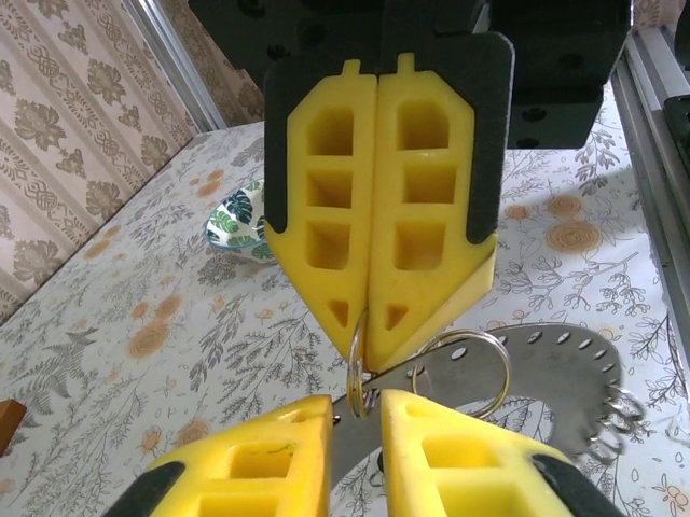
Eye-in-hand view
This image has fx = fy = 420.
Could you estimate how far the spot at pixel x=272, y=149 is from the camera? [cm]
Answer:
Its depth is about 9.3 cm.
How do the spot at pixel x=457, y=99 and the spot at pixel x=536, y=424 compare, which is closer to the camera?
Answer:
the spot at pixel x=457, y=99
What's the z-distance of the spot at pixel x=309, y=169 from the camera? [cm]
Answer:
About 9.0 cm.
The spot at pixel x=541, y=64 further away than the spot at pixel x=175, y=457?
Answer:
Yes.
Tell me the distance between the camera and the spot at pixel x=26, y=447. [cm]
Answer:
I'd estimate 36.1 cm.
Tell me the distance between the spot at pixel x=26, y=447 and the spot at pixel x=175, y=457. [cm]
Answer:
approx 40.9 cm
